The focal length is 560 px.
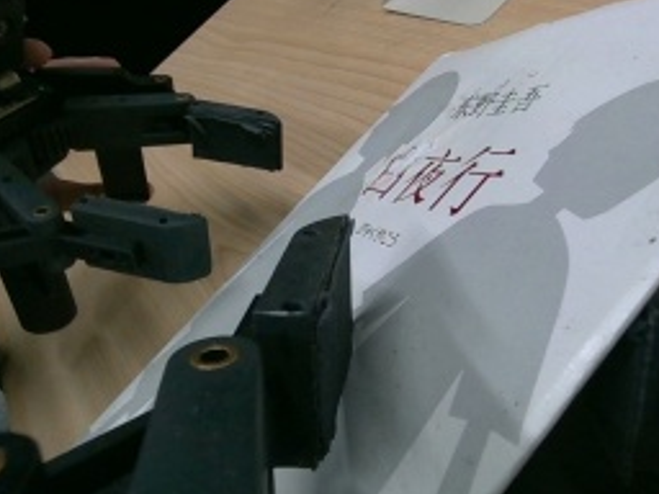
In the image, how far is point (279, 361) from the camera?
71 millimetres

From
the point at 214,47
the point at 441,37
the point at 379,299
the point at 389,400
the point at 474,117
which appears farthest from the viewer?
the point at 214,47

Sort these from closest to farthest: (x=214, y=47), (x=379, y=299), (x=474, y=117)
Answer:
1. (x=379, y=299)
2. (x=474, y=117)
3. (x=214, y=47)

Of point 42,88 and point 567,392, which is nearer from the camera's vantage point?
point 567,392

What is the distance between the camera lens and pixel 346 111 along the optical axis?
29.3 cm

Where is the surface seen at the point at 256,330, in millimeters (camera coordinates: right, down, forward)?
(-9, 10, 71)

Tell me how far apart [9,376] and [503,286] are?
322 mm

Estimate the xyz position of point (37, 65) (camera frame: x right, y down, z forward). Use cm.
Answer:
(-11.9, -7.5, 24.6)

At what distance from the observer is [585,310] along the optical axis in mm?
66

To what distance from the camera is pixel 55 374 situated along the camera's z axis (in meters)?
0.304

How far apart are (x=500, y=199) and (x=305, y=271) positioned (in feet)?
0.127

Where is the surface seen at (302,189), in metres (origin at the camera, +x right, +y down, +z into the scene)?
(-0.012, -0.028, 0.275)

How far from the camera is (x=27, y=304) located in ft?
0.833

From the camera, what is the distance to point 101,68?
0.835 feet

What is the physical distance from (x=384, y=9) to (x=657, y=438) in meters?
0.319

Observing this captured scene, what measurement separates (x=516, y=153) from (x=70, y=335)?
0.282 m

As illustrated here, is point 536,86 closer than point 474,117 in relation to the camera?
Yes

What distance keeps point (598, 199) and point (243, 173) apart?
0.255 m

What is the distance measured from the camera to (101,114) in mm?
241

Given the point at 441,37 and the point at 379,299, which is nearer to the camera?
the point at 379,299

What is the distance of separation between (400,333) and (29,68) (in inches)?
8.64

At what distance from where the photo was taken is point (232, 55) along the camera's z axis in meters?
0.426

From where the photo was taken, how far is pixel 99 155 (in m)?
0.257
